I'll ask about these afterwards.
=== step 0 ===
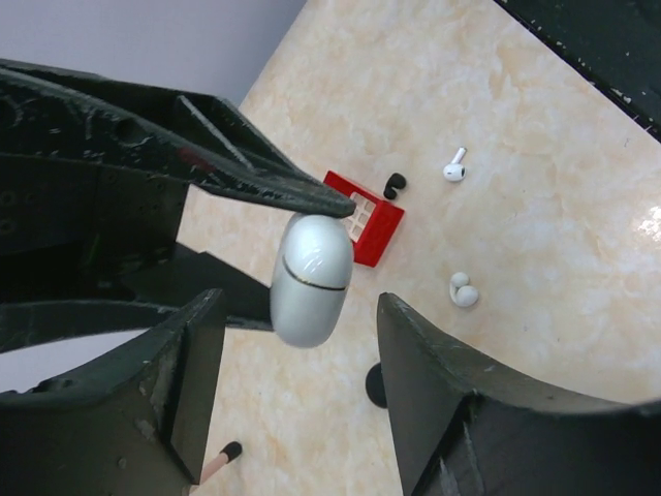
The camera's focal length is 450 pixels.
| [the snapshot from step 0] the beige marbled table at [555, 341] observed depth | 0.313 m |
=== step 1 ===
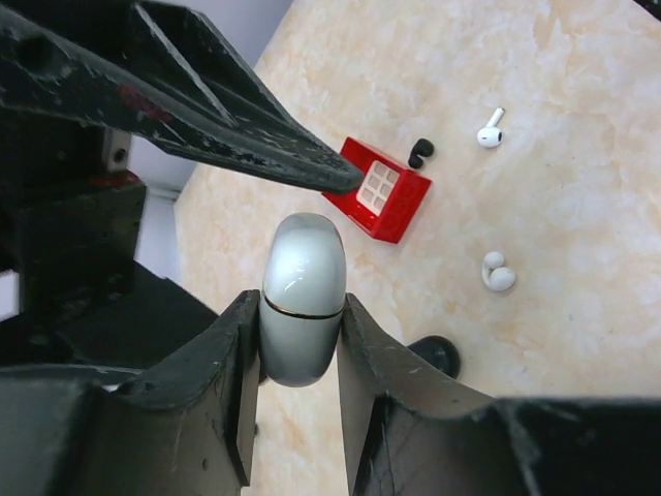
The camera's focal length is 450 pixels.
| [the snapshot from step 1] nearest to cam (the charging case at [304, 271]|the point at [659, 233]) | the charging case at [304, 271] |
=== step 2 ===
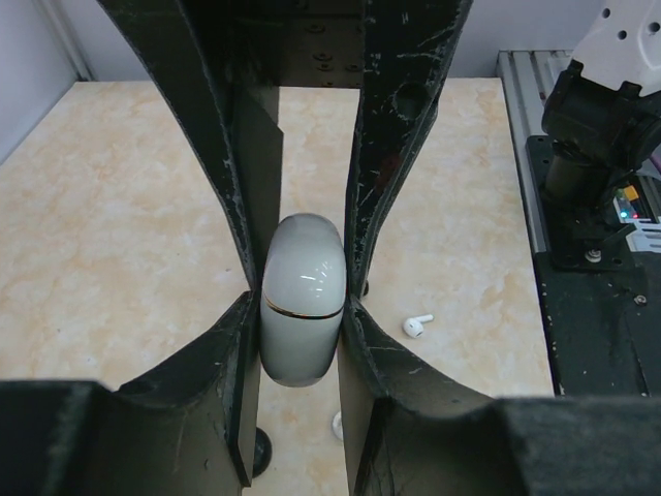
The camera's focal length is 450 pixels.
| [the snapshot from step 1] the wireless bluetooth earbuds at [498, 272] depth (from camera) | 0.318 m |
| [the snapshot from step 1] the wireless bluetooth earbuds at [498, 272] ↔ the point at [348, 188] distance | 0.228 m |
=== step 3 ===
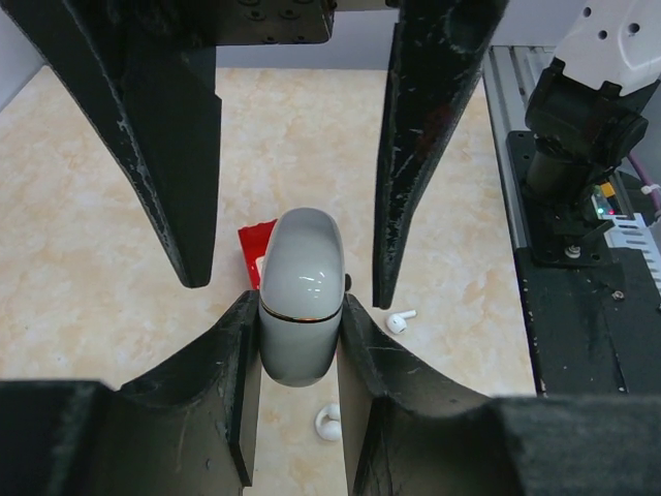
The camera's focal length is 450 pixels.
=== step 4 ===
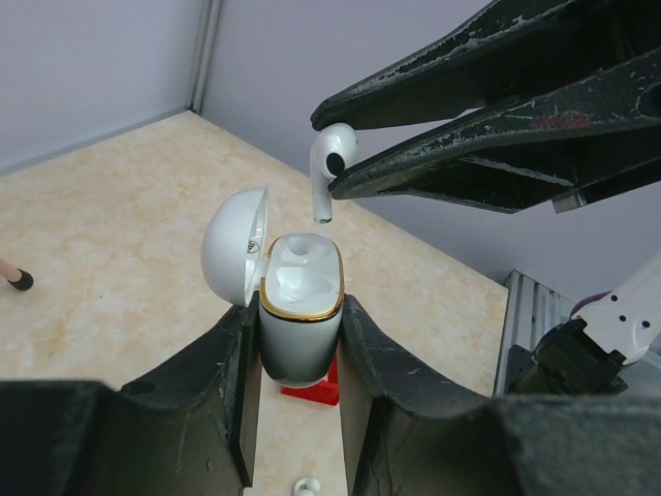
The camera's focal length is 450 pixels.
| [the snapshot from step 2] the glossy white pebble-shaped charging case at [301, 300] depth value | 0.110 m |
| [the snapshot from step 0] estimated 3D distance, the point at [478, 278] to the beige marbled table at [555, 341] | 0.073 m |
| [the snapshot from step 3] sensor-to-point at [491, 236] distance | 0.468 m |
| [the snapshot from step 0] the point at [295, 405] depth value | 0.493 m |
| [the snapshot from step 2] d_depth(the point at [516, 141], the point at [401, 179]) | 0.441 m |
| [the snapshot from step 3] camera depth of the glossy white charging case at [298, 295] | 0.110 m |
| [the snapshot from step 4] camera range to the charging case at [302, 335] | 0.111 m |
